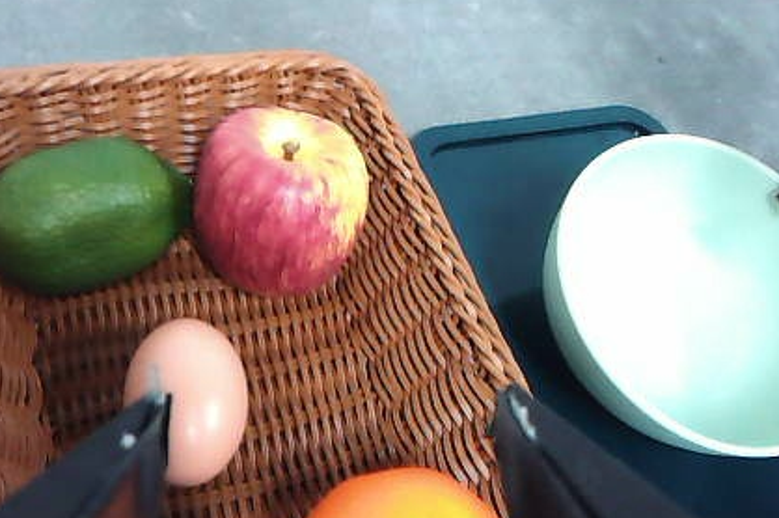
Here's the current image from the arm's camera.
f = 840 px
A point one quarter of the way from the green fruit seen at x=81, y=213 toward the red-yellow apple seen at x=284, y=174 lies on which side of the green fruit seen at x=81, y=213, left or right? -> right
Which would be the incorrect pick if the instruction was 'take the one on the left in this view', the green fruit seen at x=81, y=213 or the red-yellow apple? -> the red-yellow apple
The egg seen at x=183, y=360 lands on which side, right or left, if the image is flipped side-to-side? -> right
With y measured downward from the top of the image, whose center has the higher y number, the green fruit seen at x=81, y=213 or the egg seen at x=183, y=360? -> the egg
